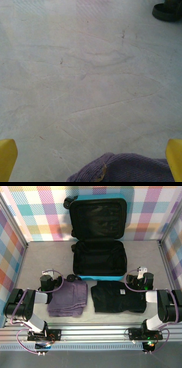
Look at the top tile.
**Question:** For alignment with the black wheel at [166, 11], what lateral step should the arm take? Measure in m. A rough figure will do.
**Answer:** right by 0.14

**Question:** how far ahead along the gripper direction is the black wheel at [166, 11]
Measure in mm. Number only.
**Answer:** 246

